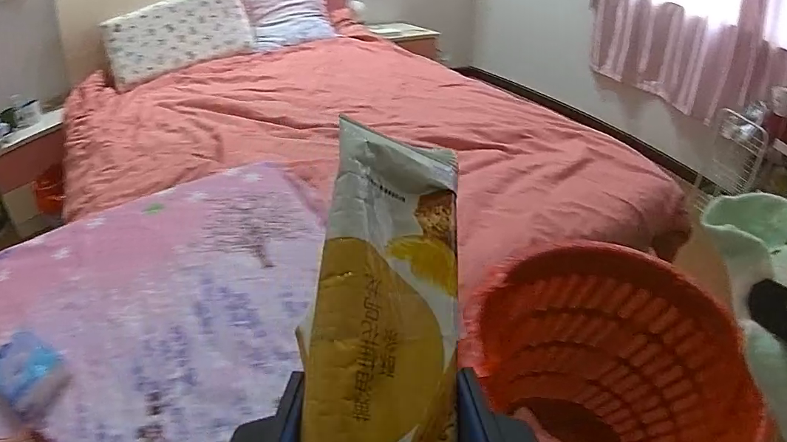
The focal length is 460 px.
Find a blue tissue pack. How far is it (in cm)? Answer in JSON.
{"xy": [22, 370], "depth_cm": 24.2}
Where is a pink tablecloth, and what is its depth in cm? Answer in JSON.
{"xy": [179, 280], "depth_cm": 34.9}
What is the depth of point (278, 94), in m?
1.454
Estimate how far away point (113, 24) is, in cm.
149.4
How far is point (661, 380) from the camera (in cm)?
40.8
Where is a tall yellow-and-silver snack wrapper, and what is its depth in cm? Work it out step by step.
Position in the image: (387, 326)
Edge pixels: (305, 373), (455, 387)
Span in pixels = sqrt((455 - 305)**2 + (387 - 373)**2) = 151 px
Physical span ~ 3.6 cm
Distance = focal length * physical span / span in pixels = 460 * 3.6 / 151 = 11.0 cm
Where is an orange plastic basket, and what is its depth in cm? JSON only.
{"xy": [617, 376], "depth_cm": 46.1}
